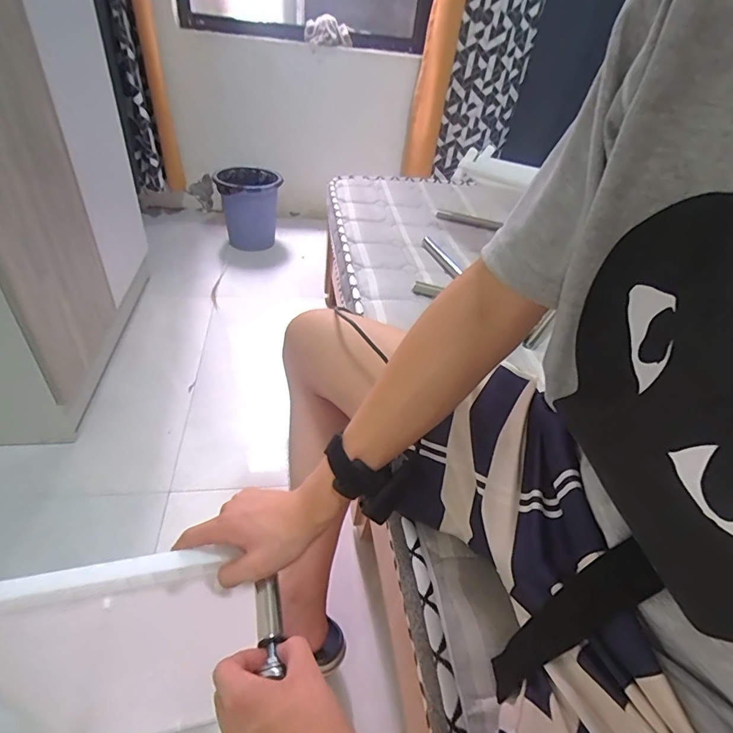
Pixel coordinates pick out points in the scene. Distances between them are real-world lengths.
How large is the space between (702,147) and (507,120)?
75.04 inches

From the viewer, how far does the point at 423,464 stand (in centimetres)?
45.6

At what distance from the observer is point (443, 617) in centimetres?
40.2

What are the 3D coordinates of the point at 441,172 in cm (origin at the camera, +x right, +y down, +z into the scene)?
(33.3, -86.2, 194.8)

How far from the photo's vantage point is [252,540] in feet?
1.25

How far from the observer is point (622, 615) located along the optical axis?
0.27 metres

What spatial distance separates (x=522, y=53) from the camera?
1.74 m

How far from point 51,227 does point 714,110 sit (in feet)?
3.58

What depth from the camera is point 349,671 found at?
0.70 m

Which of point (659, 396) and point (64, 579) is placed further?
point (64, 579)

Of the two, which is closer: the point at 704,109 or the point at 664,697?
the point at 704,109

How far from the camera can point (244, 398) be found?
116.1 cm

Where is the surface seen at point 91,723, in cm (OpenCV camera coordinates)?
(-36.9, 47.9, 58.8)

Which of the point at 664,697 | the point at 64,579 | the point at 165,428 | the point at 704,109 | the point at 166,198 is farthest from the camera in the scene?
the point at 166,198

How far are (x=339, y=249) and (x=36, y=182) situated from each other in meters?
0.58

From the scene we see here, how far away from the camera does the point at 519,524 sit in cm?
38.0

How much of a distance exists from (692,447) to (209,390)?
3.558 feet

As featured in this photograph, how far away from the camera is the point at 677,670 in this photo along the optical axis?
26.5 centimetres

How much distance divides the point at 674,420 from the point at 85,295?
1221 mm

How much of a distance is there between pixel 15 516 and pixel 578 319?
102.0cm

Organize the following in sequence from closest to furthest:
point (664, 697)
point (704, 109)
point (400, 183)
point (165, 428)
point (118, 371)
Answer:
point (704, 109)
point (664, 697)
point (165, 428)
point (118, 371)
point (400, 183)

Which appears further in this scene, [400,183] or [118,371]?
[400,183]

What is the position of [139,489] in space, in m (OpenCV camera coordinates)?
(-0.471, 0.255, 0.910)
